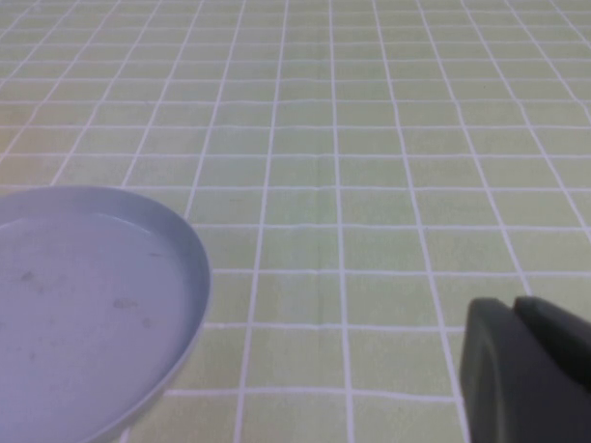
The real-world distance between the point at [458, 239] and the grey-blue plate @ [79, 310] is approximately 22 centimetres.
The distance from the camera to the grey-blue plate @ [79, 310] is 31 centimetres.
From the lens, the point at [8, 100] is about 51 centimetres away.
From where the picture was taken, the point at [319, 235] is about 36 centimetres away.
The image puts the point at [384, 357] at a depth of 28 centimetres.
